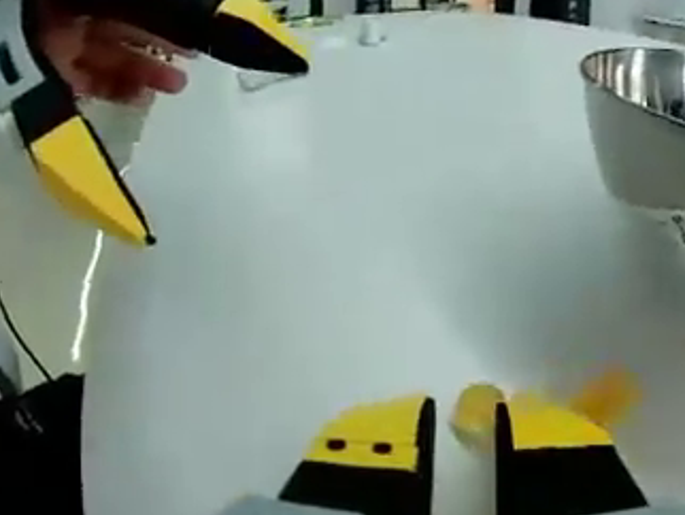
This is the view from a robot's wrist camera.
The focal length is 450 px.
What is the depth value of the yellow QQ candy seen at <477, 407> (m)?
About 0.133 m from the camera.
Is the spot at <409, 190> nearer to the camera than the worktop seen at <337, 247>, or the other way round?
The worktop seen at <337, 247> sits closer.
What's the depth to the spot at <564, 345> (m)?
Roughly 0.148 m.
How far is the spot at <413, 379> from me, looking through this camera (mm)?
Maybe 150 mm.
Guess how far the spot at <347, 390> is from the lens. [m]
Maybe 0.151 m.
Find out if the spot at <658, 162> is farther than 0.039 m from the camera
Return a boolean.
true
